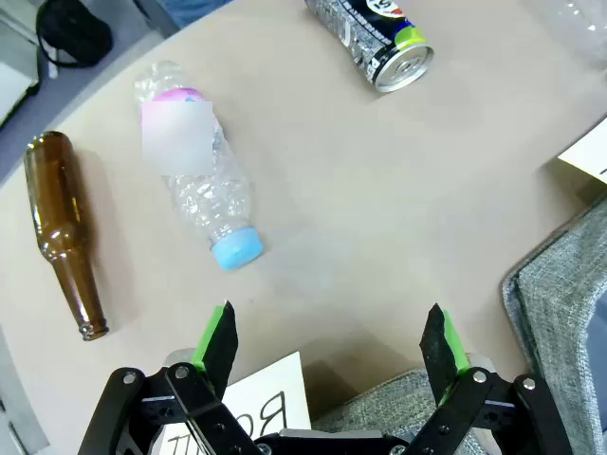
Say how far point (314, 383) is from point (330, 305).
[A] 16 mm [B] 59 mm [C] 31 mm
[B] 59 mm
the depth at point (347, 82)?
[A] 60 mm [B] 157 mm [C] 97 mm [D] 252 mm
[D] 252 mm
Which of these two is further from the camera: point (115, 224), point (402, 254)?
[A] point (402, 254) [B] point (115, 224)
[B] point (115, 224)
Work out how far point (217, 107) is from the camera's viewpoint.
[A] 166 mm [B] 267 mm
[B] 267 mm
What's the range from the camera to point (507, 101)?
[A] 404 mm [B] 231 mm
[B] 231 mm
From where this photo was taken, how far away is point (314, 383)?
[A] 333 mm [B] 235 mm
[B] 235 mm
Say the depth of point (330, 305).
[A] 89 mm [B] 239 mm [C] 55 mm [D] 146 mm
[B] 239 mm
